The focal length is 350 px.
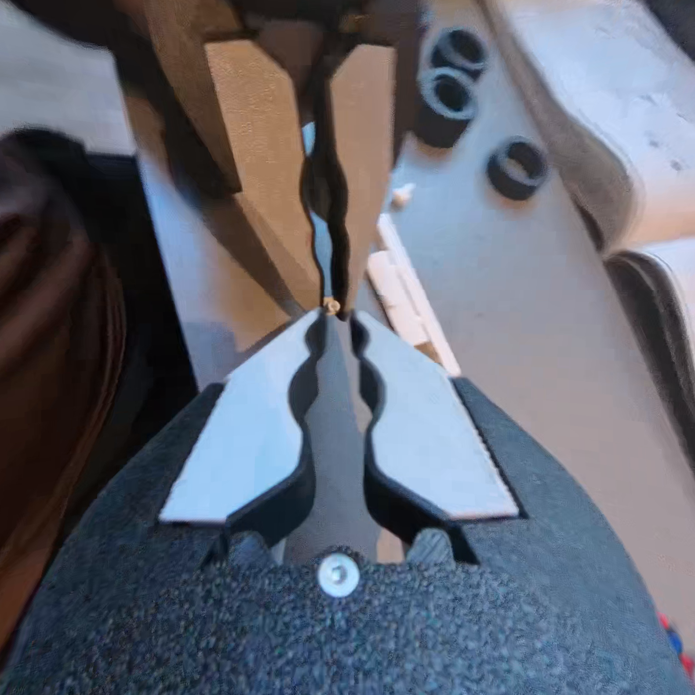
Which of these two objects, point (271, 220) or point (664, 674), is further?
point (271, 220)

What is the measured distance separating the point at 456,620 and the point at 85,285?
260mm

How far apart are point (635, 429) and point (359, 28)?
0.826 feet

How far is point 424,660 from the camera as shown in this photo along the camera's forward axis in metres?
0.044

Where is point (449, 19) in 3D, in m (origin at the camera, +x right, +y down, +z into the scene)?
(0.080, -0.260, 0.283)

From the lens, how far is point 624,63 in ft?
0.954

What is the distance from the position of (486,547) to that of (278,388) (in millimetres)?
58

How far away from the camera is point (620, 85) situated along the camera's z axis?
27.3 cm

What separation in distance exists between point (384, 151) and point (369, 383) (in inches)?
3.62

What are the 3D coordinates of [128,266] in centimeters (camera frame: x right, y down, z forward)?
(-17.1, -6.3, 27.1)

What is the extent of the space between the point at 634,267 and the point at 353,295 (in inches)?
9.06

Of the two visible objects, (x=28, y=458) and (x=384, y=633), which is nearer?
(x=384, y=633)

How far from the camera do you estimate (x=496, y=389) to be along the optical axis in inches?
7.93

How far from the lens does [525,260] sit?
0.235m

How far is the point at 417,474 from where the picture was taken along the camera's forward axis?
0.234 ft

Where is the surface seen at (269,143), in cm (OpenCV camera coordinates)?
(-2.7, -6.9, 12.0)

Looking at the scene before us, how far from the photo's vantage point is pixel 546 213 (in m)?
0.252

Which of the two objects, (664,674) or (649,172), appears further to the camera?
(649,172)

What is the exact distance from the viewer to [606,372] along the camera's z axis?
8.89 inches

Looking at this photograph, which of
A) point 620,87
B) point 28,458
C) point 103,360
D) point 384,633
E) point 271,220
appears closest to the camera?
point 384,633

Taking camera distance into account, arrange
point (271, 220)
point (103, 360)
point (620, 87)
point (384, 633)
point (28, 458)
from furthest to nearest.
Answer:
point (620, 87) > point (103, 360) > point (28, 458) > point (271, 220) > point (384, 633)

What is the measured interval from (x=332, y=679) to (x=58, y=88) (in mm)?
1356

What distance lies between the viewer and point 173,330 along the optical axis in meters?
0.279
